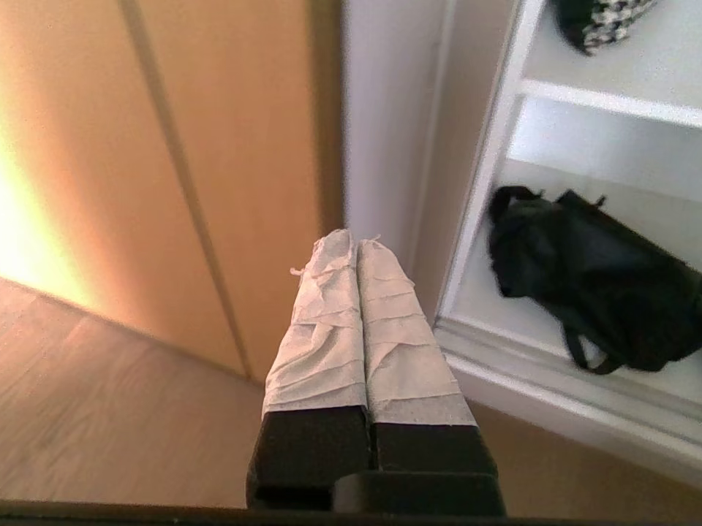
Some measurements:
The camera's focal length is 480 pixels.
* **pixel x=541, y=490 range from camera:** 74.3 cm
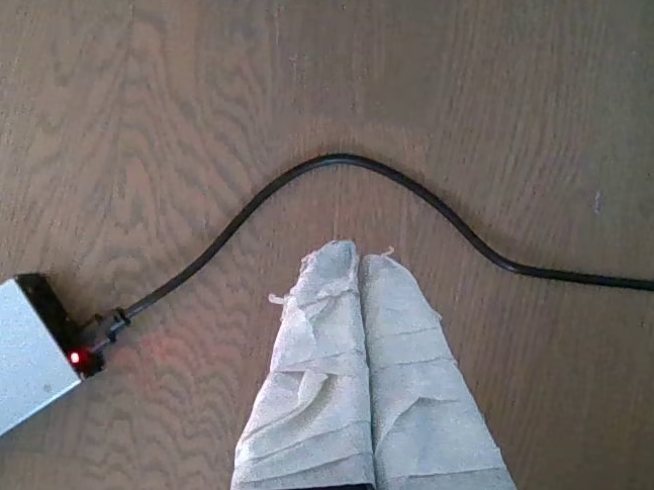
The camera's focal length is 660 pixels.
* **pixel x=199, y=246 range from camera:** 55.5 cm
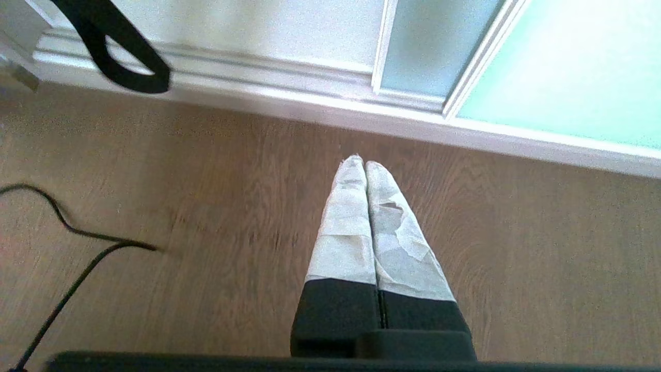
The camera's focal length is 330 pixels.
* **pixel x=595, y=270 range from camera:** 64.3 cm
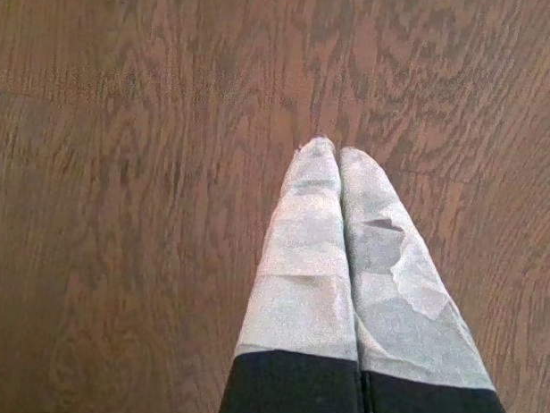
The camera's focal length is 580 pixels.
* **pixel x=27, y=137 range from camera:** 55.3 cm
